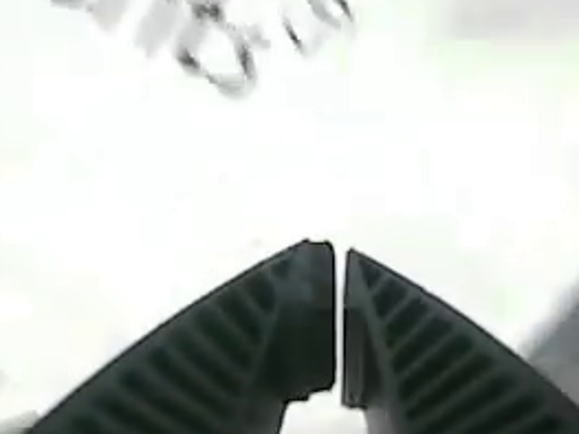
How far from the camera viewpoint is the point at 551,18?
0.179 meters

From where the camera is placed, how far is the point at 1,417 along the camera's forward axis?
0.236 metres

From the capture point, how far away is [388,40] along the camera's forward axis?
0.617 ft

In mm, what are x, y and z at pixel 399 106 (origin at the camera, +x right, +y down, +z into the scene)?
(21, -21, 192)

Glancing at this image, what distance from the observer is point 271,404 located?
0.116m

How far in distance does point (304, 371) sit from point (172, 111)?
93mm

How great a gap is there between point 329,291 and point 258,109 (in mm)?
80

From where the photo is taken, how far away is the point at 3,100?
21.2 cm

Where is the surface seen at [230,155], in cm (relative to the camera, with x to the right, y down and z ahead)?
(-1.2, -1.3, 20.4)

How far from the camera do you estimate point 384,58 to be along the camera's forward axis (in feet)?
0.621

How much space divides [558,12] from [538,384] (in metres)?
0.095

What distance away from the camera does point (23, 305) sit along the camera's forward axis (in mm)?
226

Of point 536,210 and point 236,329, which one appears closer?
point 236,329

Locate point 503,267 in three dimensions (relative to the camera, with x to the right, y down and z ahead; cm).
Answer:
(4.2, 1.0, 19.7)

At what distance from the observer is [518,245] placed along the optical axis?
7.66 inches

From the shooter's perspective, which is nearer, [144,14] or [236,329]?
[236,329]

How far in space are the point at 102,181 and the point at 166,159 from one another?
0.59 inches

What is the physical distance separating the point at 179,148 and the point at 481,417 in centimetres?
11.8

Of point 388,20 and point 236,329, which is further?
point 388,20

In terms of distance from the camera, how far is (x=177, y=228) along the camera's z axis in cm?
21.2
